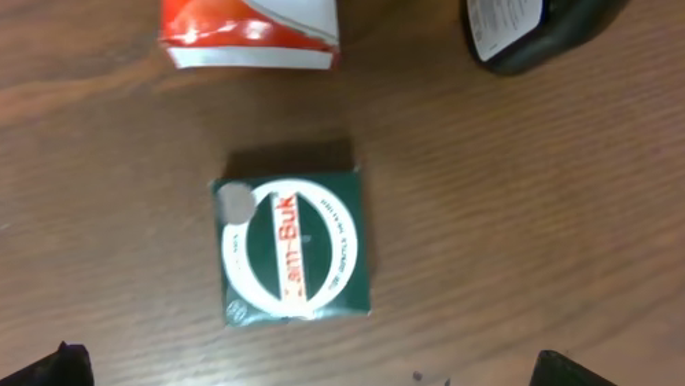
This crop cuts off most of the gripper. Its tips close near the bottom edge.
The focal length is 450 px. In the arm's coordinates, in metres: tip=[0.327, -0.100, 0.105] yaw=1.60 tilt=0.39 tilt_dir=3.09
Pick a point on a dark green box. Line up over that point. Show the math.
Dark green box: pixel (291, 238)
Spot straight below the gripper: (303, 296)
Offset right in the picture: about -0.005 m
Offset up in the picture: about 0.024 m
Picture right, in the arm's axes = (cos(yaw), sin(yaw)) = (cos(1.60), sin(1.60)) = (-0.029, 1.000)
Picture up, in the arm's axes = (-sin(yaw), cos(yaw)) = (-1.000, -0.029)
Move = offset right * picture right + offset up * picture up = -0.005 * (-0.029, 1.000) + 0.024 * (-1.000, -0.029) = (-0.024, -0.006) m
New position = tip + move = (0.327, -0.100) + (-0.024, -0.006) = (0.303, -0.106) m
Length of the move = sqrt((-0.024)^2 + (-0.006)^2) = 0.025 m
Lined up to begin with (within 0.02 m)? 0.025 >= 0.02, so no
